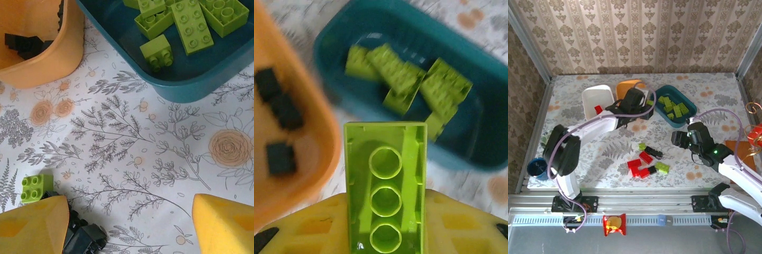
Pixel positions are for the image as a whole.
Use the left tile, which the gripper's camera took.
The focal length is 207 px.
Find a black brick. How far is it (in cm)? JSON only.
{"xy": [81, 238], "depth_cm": 19.8}
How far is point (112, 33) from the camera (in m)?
0.310
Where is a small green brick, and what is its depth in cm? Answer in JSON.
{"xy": [37, 187], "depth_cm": 24.9}
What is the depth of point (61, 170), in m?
0.268
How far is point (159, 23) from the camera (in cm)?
26.1
